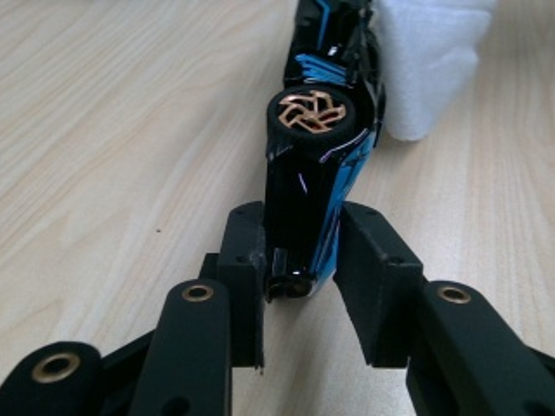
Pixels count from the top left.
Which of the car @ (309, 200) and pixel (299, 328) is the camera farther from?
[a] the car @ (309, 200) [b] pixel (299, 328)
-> [b]
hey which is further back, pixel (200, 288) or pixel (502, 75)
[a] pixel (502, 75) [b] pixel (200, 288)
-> [a]
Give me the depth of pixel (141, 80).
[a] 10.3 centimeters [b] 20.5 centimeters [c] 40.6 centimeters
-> [b]
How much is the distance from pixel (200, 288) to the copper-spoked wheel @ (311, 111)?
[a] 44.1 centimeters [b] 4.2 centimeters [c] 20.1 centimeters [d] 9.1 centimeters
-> [b]
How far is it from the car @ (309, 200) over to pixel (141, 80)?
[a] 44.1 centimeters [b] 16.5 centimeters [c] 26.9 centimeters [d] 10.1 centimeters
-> [b]
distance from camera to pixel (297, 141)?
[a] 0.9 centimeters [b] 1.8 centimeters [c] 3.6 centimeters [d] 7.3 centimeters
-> [d]
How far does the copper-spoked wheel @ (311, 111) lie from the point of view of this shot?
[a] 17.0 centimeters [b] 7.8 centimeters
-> [b]
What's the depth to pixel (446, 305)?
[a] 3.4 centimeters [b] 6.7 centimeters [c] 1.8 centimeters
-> [b]
